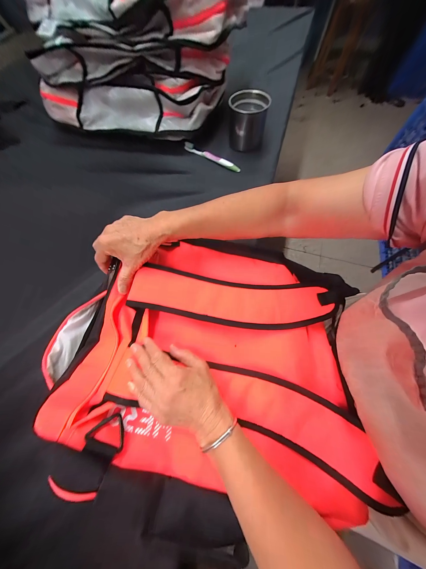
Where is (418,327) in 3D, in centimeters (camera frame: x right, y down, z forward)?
(21.4, 4.5, 18.6)

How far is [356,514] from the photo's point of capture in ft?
0.739

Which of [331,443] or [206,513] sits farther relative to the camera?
[331,443]

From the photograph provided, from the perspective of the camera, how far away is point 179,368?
0.241 m

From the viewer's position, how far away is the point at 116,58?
1.488ft

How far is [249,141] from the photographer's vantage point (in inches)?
22.61

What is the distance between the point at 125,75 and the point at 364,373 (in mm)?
780

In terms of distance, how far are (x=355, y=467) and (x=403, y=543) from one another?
133 millimetres

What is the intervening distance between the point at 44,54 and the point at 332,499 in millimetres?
996

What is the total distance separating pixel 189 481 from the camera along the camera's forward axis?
9.39 inches

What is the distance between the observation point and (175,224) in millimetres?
273

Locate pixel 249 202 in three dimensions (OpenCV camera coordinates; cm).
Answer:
(5.5, -12.5, 27.3)

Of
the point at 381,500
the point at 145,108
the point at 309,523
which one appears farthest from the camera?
the point at 145,108

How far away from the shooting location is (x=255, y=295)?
1.038 feet

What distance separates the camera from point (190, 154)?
51.8 centimetres

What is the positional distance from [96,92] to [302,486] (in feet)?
3.044

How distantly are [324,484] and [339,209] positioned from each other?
0.369 meters

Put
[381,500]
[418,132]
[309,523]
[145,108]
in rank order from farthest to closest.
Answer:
[418,132], [145,108], [381,500], [309,523]

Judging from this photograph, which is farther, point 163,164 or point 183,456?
point 163,164

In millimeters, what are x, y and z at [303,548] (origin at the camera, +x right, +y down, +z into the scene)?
(88, 255, 173)

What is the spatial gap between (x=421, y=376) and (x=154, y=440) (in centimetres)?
31.2

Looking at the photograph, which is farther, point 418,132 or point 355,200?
point 418,132

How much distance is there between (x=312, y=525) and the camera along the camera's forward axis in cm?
18.9
